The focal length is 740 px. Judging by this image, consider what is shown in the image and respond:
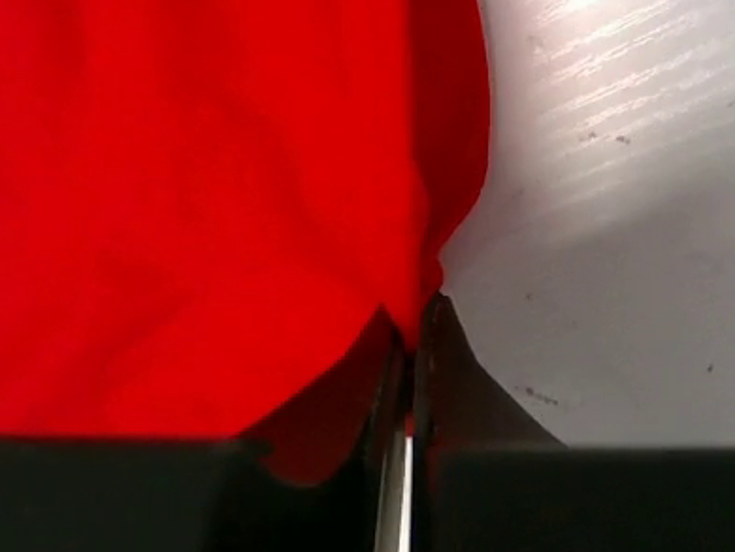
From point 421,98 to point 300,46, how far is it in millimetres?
25

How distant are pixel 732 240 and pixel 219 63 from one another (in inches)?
4.05

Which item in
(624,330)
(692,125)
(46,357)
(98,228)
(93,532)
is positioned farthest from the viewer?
(46,357)

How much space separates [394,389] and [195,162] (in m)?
0.084

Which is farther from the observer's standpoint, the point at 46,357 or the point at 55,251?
the point at 46,357

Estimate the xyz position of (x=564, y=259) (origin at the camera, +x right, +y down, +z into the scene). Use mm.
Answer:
(38, -3, 140)

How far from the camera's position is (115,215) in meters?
0.174

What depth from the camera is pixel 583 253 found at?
138 mm

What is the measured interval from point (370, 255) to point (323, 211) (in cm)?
1.3

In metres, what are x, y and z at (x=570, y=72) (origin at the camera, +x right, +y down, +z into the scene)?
(0.035, -0.036, 0.124)

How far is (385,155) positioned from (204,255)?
0.177 ft

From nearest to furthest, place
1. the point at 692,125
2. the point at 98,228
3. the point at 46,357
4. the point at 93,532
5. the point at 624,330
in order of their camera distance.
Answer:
the point at 93,532 < the point at 692,125 < the point at 624,330 < the point at 98,228 < the point at 46,357

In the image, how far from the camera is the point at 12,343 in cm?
21.4

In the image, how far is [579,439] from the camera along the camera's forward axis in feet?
0.519

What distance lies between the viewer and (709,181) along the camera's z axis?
0.405ft

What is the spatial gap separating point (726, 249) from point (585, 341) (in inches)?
1.33

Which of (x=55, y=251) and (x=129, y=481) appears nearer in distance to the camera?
(x=129, y=481)

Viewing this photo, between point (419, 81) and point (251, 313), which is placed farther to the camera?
point (251, 313)

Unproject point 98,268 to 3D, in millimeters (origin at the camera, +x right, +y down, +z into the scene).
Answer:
(-64, -2, 185)

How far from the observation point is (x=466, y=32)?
126 millimetres

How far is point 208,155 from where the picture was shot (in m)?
0.157

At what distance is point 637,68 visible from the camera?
0.120 meters

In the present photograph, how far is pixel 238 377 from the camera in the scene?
0.621 ft
